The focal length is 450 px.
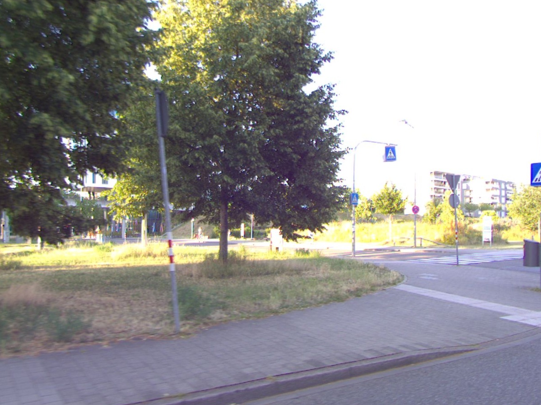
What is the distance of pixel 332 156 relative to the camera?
45.6 feet

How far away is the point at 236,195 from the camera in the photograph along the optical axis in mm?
13128

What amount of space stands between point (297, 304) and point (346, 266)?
24.9 feet

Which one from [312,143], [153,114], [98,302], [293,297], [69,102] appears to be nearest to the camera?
[69,102]

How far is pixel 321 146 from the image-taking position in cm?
1387

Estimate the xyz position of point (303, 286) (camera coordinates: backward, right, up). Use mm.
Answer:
(-10258, 731, -1861)

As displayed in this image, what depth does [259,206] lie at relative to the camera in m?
14.3

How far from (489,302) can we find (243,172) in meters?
8.44

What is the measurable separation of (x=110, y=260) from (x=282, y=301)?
36.2 feet

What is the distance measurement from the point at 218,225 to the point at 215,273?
82.5 inches

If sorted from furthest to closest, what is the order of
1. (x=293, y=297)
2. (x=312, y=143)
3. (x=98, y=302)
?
(x=312, y=143) > (x=293, y=297) > (x=98, y=302)

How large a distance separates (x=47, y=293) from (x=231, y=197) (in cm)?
720

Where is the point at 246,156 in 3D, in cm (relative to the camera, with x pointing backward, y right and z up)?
(-1216, -66, 121)

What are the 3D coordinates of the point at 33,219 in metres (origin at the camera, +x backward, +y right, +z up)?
(-7.19, -4.02, -0.26)

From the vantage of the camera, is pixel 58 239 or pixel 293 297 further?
pixel 293 297

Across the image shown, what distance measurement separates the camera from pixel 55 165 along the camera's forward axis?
217 inches

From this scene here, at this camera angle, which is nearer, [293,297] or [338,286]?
[293,297]

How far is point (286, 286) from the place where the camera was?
33.0 ft

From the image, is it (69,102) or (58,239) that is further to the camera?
(58,239)

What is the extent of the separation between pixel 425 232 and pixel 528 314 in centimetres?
3178

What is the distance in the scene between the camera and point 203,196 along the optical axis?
15328mm

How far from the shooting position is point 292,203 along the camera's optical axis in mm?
14512

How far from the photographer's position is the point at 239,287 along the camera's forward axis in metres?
9.79
